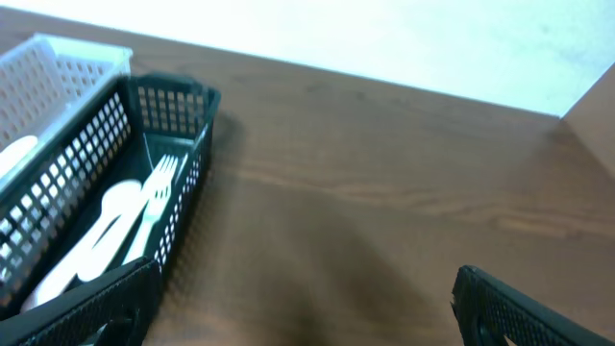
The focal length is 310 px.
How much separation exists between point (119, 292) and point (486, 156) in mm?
575

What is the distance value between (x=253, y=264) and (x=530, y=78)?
65.9 cm

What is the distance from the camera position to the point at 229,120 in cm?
47.8

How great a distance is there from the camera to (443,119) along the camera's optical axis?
0.586m

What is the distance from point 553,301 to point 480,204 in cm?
13.9

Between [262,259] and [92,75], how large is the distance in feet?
1.098

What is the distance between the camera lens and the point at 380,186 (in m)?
0.432

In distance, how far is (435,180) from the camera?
1.514 feet

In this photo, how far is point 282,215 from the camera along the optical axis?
37.0 centimetres

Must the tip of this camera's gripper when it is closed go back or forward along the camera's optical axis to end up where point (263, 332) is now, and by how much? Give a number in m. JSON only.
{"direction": "forward", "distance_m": 0.183}

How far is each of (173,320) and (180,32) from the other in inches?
21.57

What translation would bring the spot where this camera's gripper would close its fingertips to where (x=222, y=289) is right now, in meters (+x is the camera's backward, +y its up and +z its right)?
(-0.203, -0.078, -0.078)

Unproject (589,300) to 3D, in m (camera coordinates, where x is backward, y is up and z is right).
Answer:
(-0.358, -0.149, 0.329)

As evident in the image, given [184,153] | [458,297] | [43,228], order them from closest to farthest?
[458,297] → [43,228] → [184,153]

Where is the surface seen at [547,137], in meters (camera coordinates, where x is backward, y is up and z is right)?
(-0.605, 0.066, 0.476)

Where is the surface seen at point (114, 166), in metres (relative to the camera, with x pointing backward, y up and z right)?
(-0.369, 0.006, -0.226)

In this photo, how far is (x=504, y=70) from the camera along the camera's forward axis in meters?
0.617

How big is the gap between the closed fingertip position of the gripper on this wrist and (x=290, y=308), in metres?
0.223

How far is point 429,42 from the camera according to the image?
1.924ft

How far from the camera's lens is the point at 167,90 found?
0.374 meters

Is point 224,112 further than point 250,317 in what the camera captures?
Yes

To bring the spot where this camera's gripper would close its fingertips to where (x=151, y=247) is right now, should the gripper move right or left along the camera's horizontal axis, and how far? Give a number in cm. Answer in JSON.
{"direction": "left", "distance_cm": 11.4}

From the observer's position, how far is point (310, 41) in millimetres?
601

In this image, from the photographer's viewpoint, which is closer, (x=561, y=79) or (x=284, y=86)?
(x=284, y=86)

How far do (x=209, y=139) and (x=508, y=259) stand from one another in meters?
0.396

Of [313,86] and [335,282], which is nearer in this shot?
[335,282]

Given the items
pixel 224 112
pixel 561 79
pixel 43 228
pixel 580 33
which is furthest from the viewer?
pixel 561 79
